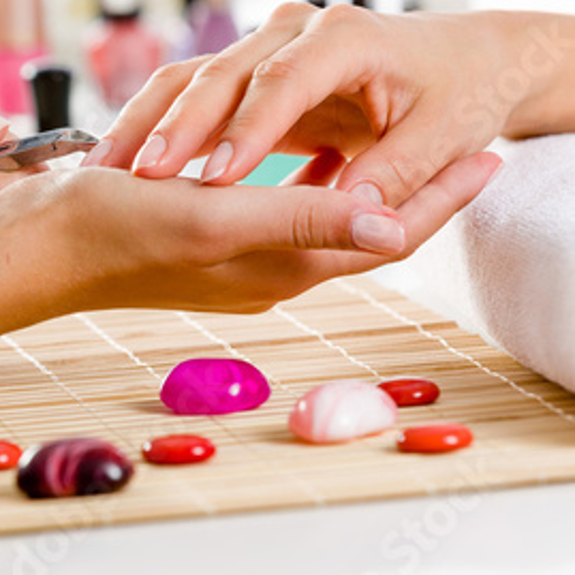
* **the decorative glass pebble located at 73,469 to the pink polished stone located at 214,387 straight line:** 7.7 cm.
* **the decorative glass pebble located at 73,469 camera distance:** 65.3 cm.
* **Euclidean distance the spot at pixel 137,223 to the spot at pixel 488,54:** 16.4 cm.
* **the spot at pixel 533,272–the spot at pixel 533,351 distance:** 2.5 cm.
